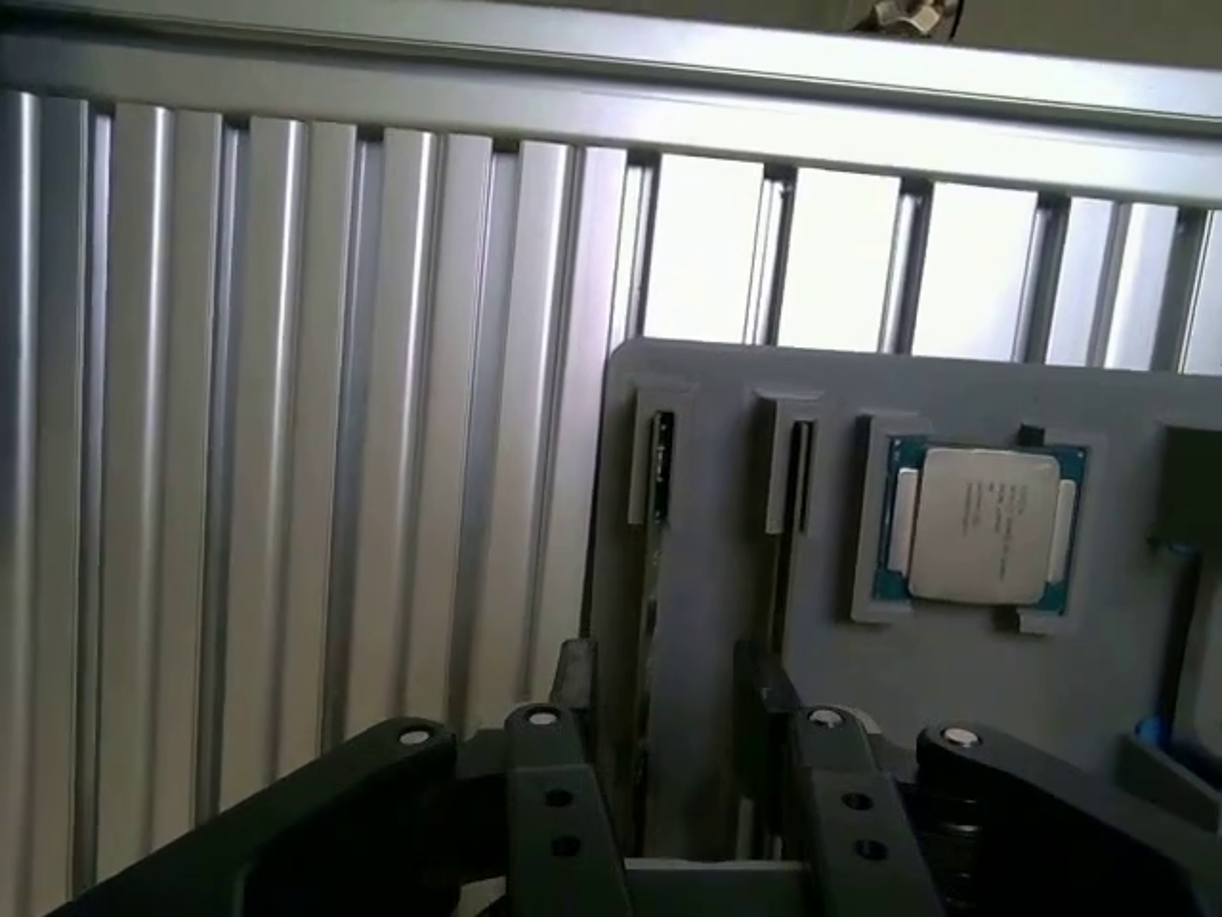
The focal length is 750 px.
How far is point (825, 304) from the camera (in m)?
0.220
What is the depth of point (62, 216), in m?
0.225
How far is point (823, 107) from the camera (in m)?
0.215
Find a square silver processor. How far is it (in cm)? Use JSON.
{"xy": [986, 505], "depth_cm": 20.3}
